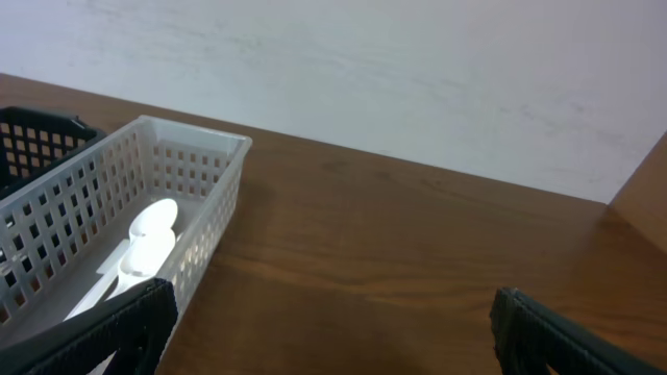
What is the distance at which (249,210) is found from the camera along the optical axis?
40.2 cm

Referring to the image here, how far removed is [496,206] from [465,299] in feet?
0.81

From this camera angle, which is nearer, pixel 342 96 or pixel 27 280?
pixel 27 280

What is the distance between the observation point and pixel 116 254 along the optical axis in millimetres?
300

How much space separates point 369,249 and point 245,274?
14.2 cm

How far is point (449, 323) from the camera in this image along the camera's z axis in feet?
1.04

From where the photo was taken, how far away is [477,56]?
1.758 ft

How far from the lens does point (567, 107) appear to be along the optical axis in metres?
0.57

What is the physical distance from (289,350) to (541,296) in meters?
0.29

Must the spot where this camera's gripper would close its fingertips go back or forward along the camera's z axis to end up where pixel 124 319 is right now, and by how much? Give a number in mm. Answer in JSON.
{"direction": "back", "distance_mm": 21}

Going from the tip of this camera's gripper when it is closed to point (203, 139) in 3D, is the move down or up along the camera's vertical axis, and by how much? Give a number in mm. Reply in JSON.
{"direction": "up", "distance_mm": 84}

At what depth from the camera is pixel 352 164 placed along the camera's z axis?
1.866ft

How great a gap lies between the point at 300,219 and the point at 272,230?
0.136 ft

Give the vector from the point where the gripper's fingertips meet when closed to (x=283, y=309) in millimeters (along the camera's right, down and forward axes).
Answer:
(-40, 73, 199)

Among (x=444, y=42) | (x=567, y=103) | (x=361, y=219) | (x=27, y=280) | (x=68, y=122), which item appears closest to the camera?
(x=27, y=280)

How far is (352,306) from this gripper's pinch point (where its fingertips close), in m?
0.23

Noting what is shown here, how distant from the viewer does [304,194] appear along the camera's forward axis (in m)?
0.46

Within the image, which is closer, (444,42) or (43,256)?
(43,256)

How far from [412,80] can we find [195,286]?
1.484 ft

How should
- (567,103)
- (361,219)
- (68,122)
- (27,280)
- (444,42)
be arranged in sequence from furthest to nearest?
(567,103)
(444,42)
(361,219)
(68,122)
(27,280)

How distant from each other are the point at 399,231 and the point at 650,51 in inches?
19.50

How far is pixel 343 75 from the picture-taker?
562 mm

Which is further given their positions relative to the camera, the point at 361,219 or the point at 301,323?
the point at 361,219

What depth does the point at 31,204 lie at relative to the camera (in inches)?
9.14

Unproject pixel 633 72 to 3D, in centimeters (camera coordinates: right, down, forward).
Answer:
(48.3, -18.1, 53.5)

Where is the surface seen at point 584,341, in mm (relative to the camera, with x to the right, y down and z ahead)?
(49, 30, 64)

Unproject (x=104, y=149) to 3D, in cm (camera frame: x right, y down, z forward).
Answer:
(-20.3, -3.3, 30.1)
